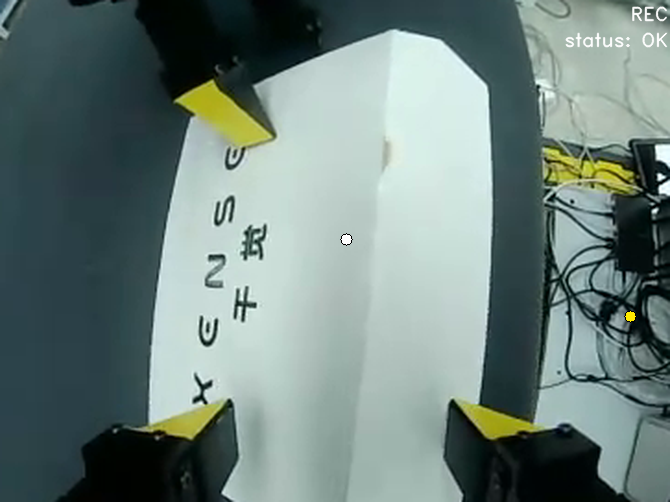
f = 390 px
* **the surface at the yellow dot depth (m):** 0.747
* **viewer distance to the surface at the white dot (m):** 0.127
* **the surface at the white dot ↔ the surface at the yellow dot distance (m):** 0.966
